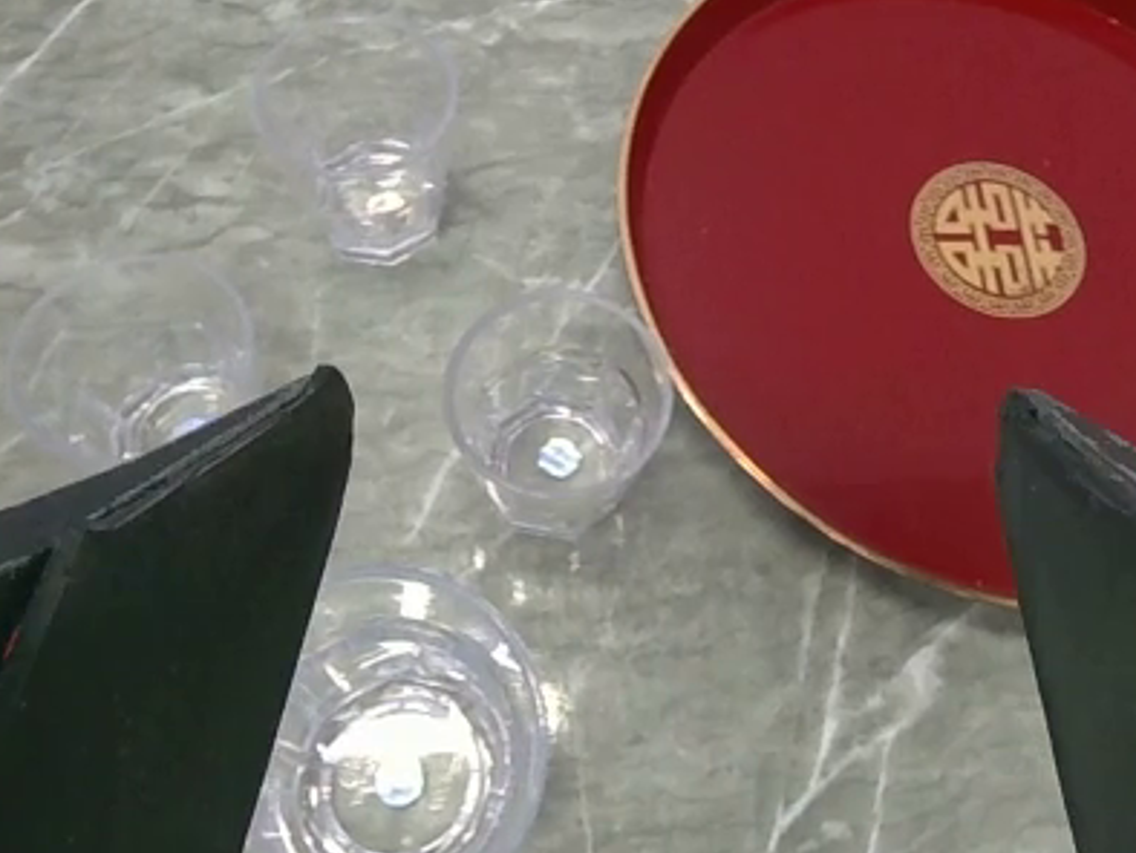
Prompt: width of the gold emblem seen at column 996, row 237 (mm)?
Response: around 72mm

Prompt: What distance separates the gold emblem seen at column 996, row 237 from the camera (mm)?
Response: around 446mm

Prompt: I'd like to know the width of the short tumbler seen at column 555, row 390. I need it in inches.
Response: around 2.9in

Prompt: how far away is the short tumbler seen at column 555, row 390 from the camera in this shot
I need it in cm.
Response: around 39.4cm

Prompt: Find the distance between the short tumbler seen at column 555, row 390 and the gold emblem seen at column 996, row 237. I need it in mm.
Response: around 183mm

